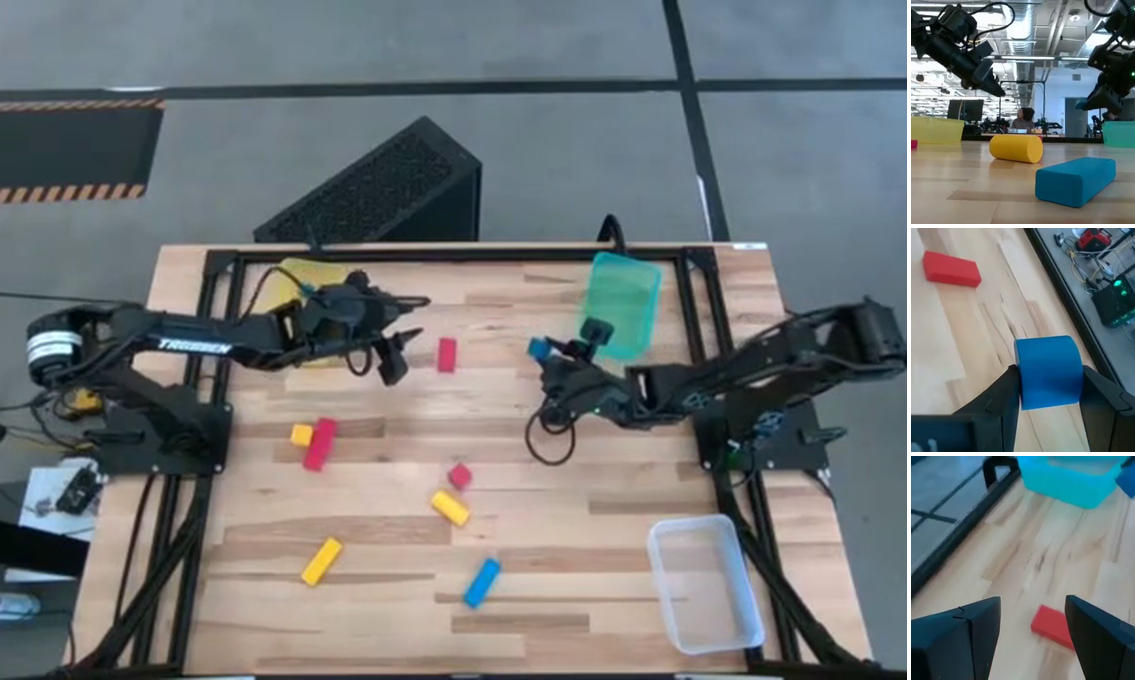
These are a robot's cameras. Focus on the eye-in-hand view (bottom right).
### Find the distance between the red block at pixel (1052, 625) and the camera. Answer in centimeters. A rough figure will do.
It's 22 centimeters away.

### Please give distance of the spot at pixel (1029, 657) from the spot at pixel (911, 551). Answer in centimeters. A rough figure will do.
It's about 173 centimeters.

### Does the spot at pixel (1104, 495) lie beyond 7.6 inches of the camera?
Yep

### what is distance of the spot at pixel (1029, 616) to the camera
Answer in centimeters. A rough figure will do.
25 centimeters, roughly.

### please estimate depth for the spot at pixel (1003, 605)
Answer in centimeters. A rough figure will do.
26 centimeters, roughly.

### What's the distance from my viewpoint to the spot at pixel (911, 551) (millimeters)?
1643 millimeters, roughly.

